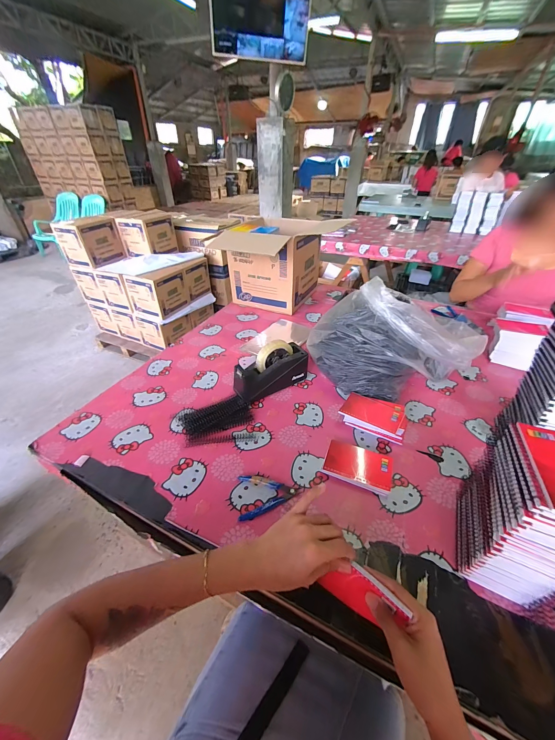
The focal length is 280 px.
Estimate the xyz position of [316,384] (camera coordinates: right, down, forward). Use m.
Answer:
(0.112, 0.042, 0.803)

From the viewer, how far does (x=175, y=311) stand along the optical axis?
2.276 metres

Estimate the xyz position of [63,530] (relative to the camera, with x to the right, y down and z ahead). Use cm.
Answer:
(-102.7, 77.1, 133.9)

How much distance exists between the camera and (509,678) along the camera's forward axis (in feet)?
1.168

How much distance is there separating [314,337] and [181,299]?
180.5 centimetres

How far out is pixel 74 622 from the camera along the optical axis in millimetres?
295

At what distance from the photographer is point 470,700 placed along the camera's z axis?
13.47 inches

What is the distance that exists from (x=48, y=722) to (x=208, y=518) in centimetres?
28.0

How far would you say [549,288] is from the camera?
3.442 ft

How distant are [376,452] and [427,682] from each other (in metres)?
0.357

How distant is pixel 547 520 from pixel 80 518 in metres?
1.743

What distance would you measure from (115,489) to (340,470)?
45.1 cm

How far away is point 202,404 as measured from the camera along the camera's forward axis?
747mm

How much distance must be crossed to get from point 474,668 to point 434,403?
512 mm

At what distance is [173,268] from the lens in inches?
85.93

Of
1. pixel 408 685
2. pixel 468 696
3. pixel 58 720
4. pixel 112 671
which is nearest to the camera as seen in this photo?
pixel 58 720

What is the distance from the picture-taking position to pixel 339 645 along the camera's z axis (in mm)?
392

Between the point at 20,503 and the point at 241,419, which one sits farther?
the point at 20,503

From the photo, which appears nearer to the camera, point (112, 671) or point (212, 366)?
point (212, 366)

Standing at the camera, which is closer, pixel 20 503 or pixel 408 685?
pixel 408 685

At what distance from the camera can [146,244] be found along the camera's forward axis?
2.335m

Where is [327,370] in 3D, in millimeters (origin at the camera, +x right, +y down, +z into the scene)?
(137, 2, 762)

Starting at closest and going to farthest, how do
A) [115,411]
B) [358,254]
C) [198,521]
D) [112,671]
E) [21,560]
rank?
[198,521]
[115,411]
[112,671]
[21,560]
[358,254]
